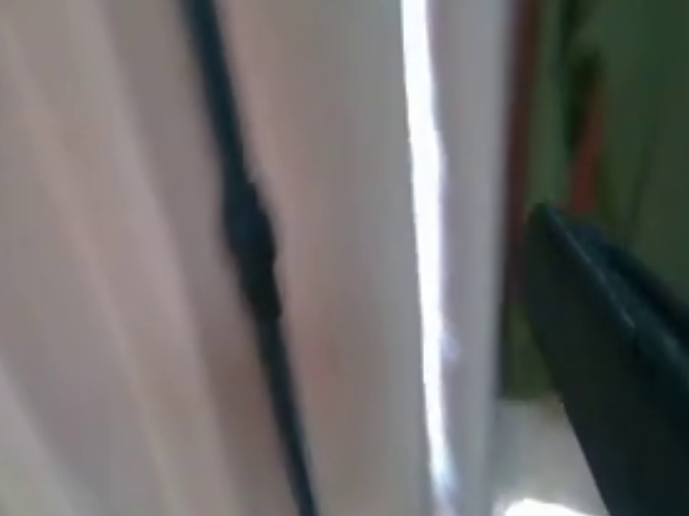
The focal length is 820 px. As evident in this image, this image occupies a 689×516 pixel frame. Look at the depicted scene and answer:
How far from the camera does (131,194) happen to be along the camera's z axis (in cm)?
66.1

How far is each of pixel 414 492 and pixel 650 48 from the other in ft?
2.114

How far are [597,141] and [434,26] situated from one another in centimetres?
16.9

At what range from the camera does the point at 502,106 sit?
0.672 meters

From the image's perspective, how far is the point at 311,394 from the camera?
93.7 cm

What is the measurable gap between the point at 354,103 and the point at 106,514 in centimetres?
62.6

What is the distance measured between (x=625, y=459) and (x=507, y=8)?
20.64 inches

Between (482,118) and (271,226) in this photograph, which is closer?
(271,226)

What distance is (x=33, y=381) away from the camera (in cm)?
78.3

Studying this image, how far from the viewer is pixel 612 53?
0.640 m

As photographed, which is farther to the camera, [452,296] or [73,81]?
[452,296]

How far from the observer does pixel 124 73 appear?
57.7 cm

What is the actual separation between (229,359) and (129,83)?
0.353m

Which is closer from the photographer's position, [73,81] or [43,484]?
[73,81]

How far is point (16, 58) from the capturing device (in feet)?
1.908

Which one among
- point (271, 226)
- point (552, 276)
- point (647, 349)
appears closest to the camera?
point (647, 349)

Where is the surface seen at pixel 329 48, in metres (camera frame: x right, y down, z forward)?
(-0.015, -0.159, 0.638)

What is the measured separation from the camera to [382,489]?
1073mm

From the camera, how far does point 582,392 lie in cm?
15.4

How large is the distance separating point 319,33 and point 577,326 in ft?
1.677

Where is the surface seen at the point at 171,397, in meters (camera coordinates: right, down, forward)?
(-0.190, 0.152, 0.874)

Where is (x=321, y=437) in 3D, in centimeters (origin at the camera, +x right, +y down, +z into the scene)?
(-3.2, 21.4, 99.1)

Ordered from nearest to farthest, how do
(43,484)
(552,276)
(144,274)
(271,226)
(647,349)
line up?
1. (647,349)
2. (552,276)
3. (271,226)
4. (144,274)
5. (43,484)
